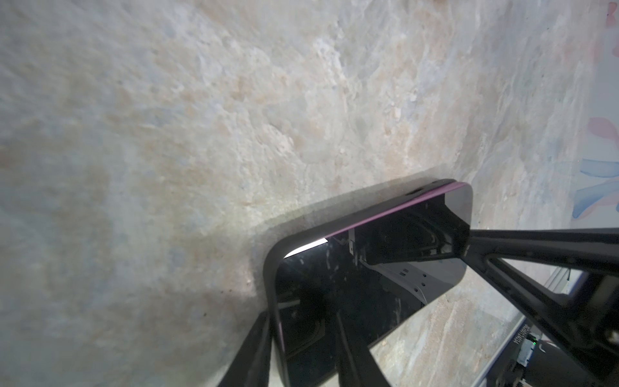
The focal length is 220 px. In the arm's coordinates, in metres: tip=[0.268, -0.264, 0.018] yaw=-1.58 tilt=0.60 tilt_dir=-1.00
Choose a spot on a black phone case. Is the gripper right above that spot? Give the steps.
Black phone case: pixel (270, 268)
Where the gripper would land: (301, 323)
Gap right in the picture ≈ -0.013 m
Gap up in the picture ≈ 0.026 m
Picture right, in the arm's axes = (cos(yaw), sin(yaw)) = (cos(-1.58), sin(-1.58)) = (-0.009, -1.000)
Picture up, in the arm's axes = (-sin(yaw), cos(yaw)) = (1.000, -0.009)
Move = gap right * picture right + gap up * picture up = -0.013 * (-0.009, -1.000) + 0.026 * (1.000, -0.009) = (0.026, 0.013) m
Target = tip + move = (0.268, -0.264) + (0.026, 0.013) = (0.294, -0.251) m
Length of the move = sqrt(0.026^2 + 0.013^2) = 0.029 m
Lined up (within 0.02 m)? 0.029 >= 0.02, so no
